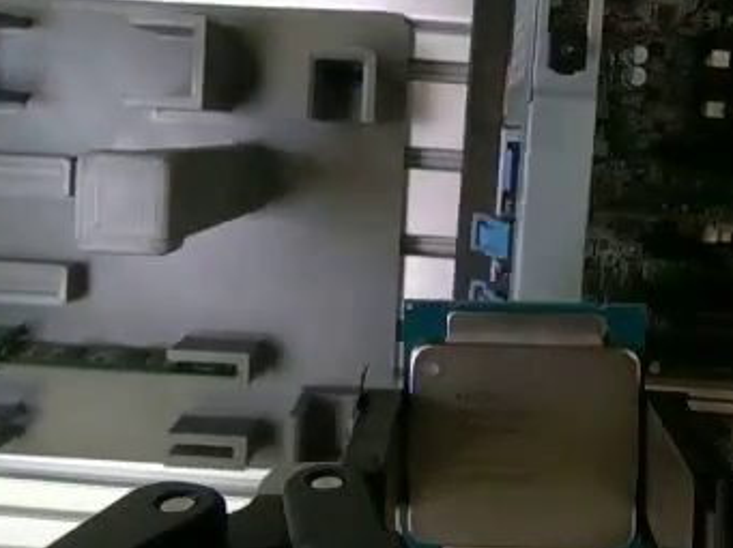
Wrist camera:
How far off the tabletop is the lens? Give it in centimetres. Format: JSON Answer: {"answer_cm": 38.0}
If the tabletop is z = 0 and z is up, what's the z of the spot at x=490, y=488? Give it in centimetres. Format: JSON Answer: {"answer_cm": 22.5}
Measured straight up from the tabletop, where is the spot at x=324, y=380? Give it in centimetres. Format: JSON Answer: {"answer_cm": 0.0}
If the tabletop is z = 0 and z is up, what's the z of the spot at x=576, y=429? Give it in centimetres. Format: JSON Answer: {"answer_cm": 22.5}
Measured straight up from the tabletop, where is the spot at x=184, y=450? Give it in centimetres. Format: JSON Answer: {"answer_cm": 2.2}
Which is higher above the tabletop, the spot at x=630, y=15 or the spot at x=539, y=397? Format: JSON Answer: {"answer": "spot at x=539, y=397"}
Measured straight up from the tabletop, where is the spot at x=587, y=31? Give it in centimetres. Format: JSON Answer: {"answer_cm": 16.8}
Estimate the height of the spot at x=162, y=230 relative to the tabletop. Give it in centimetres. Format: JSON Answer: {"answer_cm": 14.2}
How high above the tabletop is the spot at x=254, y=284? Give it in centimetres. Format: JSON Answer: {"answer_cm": 0.0}
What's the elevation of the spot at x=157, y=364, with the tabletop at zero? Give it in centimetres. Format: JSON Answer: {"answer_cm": 2.1}
